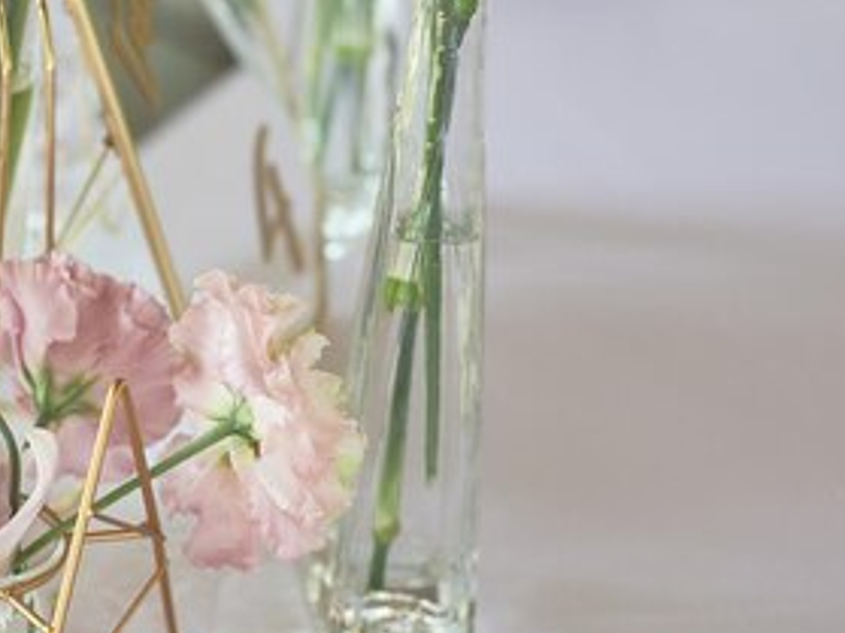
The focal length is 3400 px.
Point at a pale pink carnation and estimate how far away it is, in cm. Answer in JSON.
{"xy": [277, 422], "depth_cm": 81.9}
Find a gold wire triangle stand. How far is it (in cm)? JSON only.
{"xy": [16, 595], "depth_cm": 83.8}
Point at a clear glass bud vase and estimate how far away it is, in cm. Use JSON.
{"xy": [425, 313], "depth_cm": 89.2}
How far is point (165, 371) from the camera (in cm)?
84.6
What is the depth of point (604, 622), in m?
0.95
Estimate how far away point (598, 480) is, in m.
1.02
